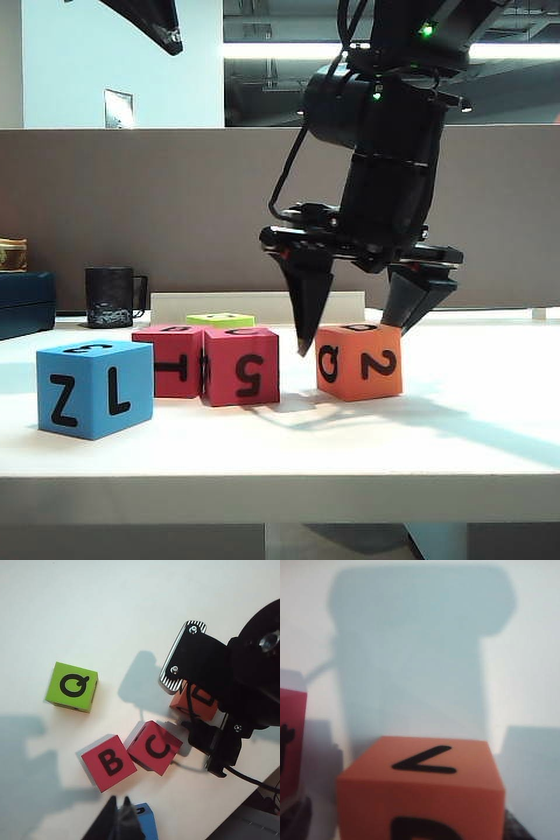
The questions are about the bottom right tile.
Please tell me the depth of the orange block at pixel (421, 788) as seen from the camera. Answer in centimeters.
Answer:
About 7.3 centimeters
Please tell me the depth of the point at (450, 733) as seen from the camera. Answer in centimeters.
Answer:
About 12.7 centimeters
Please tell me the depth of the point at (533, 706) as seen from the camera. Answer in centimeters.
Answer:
About 12.2 centimeters
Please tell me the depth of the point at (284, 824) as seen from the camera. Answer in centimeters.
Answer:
About 8.0 centimeters
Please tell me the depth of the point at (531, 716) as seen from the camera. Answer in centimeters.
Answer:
About 12.3 centimeters
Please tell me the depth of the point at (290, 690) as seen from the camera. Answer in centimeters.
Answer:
About 12.8 centimeters
